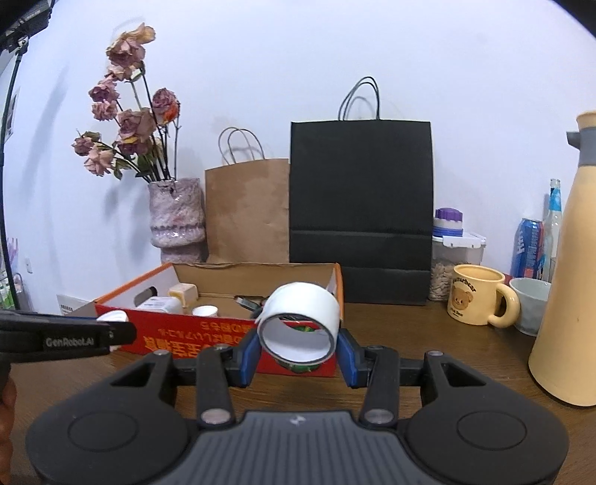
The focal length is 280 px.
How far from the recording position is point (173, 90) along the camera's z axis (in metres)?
0.576

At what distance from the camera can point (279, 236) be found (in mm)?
545

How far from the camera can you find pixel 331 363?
28.3 centimetres

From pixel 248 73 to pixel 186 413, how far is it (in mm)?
674

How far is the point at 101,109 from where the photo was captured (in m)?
0.445

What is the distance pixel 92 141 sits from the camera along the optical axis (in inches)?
19.81

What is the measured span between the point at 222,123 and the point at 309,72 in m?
0.236

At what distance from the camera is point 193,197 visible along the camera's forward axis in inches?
22.11

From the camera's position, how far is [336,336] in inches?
5.09

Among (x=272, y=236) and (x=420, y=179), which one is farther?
(x=272, y=236)

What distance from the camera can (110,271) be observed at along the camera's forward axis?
79.7cm

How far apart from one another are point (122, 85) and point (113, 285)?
0.678 meters

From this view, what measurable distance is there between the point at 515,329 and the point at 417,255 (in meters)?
0.219

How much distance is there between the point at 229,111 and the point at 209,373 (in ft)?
2.136

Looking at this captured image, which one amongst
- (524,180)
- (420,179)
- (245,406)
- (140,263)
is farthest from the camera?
(140,263)

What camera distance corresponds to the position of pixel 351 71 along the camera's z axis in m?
0.483

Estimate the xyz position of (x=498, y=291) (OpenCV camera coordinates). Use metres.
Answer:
(0.307, 0.033, 0.346)

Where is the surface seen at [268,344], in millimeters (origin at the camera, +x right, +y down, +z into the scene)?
(-16, 38, 138)

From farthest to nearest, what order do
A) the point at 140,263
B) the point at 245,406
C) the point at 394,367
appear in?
the point at 140,263 → the point at 245,406 → the point at 394,367

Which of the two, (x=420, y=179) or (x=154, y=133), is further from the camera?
(x=154, y=133)

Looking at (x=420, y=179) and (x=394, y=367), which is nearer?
(x=394, y=367)

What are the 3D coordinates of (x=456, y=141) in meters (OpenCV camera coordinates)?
(0.336, -0.273, 0.477)

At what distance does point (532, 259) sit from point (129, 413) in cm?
67.5
